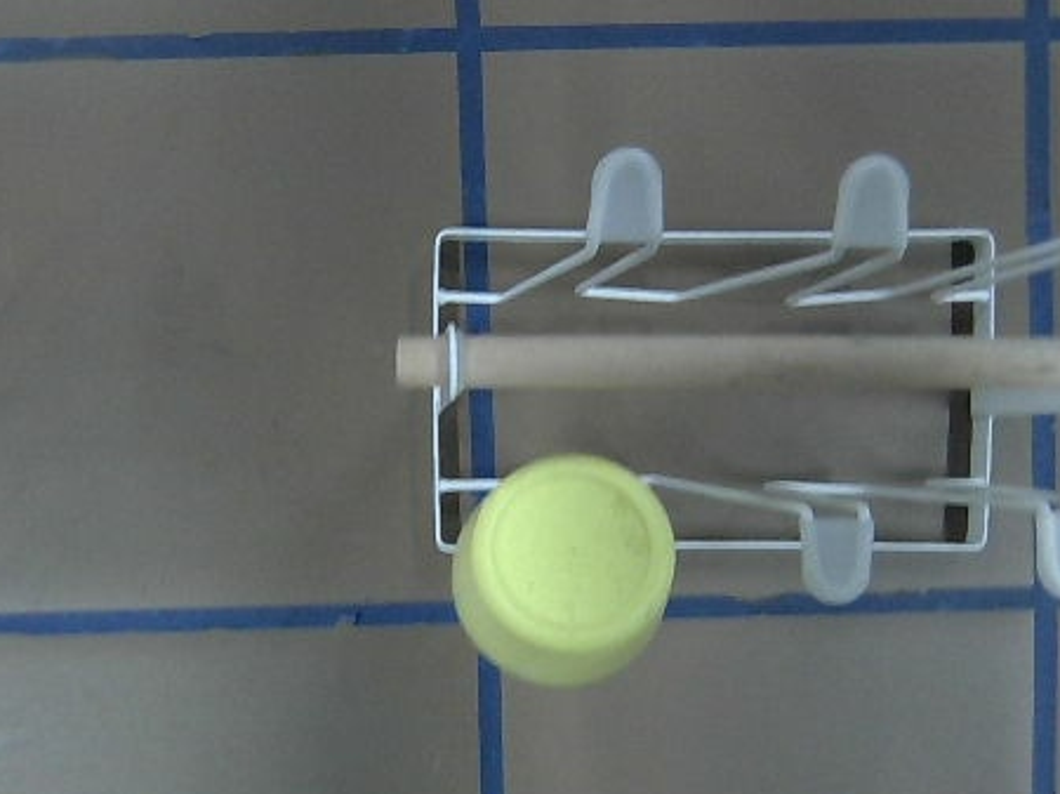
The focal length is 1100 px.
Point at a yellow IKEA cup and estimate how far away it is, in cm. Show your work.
Location: (564, 568)
Edges: (527, 680), (600, 461)
Size in the image = sqrt((600 - 527)**2 + (680 - 461)**2) = 231 px
True size ~ 7.0 cm
Depth = focal length * true size / size in the image = 1100 * 7.0 / 231 = 33.3 cm
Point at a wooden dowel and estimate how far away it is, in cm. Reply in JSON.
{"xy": [495, 361], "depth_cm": 28.5}
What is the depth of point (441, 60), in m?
0.449
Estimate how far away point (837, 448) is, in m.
0.460
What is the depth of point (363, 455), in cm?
46.0
